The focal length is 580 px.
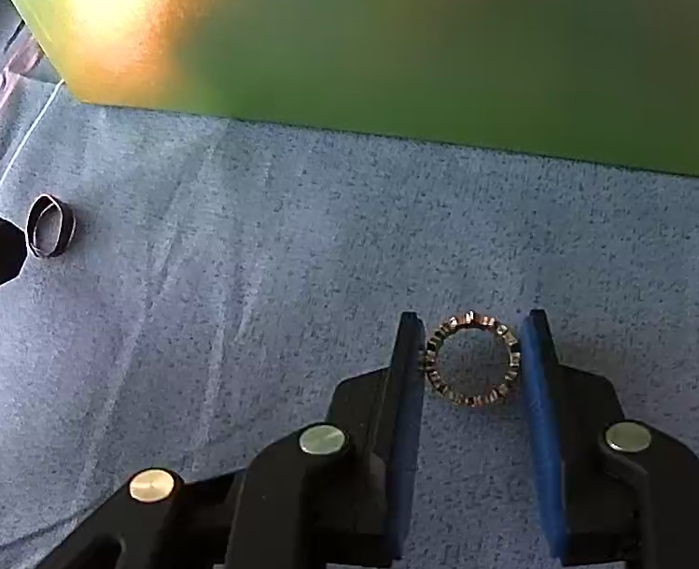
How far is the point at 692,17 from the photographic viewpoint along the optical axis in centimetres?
9.0

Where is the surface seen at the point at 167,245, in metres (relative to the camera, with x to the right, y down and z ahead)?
(-0.055, -0.010, 0.167)

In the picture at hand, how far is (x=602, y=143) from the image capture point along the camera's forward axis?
137 mm

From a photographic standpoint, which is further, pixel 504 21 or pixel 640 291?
pixel 640 291

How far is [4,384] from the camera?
16.0 centimetres

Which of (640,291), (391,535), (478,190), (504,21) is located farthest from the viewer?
(478,190)

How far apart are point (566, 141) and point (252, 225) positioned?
0.297ft

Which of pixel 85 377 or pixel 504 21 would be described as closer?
pixel 504 21

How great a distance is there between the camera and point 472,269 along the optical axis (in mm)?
143

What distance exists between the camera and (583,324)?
0.131m

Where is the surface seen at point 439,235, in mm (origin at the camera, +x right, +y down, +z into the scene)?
(23, -13, 149)

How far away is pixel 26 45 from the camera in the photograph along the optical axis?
234 mm

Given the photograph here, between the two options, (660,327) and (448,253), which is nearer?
(660,327)

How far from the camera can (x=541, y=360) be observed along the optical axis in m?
0.100

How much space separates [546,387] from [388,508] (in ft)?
0.118

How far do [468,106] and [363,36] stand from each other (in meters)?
0.033

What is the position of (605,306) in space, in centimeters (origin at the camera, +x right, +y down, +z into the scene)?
(6.2, 0.7, 13.2)

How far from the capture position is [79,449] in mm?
146

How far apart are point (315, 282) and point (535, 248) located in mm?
58

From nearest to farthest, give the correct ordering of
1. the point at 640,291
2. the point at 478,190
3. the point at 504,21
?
the point at 504,21 → the point at 640,291 → the point at 478,190

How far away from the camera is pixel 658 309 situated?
128 mm

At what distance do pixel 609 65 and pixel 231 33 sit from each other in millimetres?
96

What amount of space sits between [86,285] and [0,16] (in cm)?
20.5
